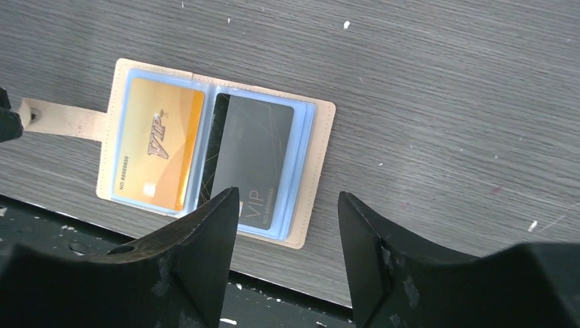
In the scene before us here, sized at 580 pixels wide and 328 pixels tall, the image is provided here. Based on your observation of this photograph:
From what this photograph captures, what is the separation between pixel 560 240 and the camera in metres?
0.198

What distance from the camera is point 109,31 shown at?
0.689 ft

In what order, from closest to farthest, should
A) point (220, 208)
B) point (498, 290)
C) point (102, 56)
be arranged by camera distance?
1. point (498, 290)
2. point (220, 208)
3. point (102, 56)

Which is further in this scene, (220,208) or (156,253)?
(220,208)

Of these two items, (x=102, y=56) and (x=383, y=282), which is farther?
(x=102, y=56)

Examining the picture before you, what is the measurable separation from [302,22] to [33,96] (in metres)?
0.206

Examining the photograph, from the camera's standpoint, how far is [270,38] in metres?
0.202

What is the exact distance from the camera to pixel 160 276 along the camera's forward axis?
0.209ft

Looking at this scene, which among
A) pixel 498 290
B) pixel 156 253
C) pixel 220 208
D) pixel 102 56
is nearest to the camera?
pixel 498 290

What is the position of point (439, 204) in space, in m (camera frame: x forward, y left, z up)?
(0.202, -0.101, -0.027)

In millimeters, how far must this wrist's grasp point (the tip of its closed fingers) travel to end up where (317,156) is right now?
62

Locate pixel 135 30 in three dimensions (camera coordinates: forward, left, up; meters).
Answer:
(0.209, 0.111, 0.096)

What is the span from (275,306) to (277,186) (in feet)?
0.300

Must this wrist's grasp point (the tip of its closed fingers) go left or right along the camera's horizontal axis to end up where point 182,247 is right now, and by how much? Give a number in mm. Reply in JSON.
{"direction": "left", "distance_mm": 26}

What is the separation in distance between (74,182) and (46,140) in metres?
0.038

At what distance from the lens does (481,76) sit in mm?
193

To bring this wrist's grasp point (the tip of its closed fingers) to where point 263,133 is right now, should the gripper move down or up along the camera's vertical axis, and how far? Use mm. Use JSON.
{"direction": "up", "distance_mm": 38}

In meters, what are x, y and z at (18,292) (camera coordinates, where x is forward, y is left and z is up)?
(0.035, 0.033, -0.015)

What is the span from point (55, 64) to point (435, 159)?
0.281m

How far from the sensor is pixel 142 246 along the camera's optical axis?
3.08 inches

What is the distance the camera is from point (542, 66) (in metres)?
0.189

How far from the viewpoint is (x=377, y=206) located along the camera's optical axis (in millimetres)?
206

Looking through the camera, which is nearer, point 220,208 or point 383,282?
point 383,282

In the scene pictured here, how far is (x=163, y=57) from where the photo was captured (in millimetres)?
209

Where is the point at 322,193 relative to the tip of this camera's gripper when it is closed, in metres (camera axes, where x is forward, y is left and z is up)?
(0.059, -0.025, -0.003)

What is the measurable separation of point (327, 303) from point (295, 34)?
193 millimetres
